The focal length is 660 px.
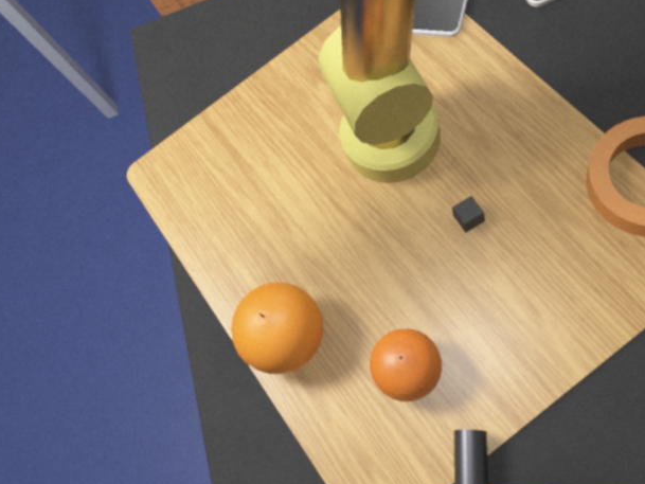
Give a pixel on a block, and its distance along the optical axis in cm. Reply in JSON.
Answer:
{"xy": [468, 214], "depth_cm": 59.6}

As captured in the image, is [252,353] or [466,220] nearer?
[252,353]

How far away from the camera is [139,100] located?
2.04m

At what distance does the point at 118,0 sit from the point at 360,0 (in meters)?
2.00

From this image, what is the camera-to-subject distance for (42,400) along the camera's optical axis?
5.708ft

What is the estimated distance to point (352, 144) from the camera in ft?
2.09

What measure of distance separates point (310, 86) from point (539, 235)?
29.7cm

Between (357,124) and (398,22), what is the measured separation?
3.77 inches

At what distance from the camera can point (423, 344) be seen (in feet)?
1.75

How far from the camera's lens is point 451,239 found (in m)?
0.61

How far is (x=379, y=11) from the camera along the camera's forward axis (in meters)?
0.46

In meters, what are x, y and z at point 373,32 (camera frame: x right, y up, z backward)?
(0.038, 0.155, -0.484)

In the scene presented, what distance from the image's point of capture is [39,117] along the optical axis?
2.11 meters

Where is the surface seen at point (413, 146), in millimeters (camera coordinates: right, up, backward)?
(87, 91, -621)

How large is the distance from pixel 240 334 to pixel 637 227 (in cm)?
35.3

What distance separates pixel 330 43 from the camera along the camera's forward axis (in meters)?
0.56

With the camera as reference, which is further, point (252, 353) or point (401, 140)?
point (401, 140)
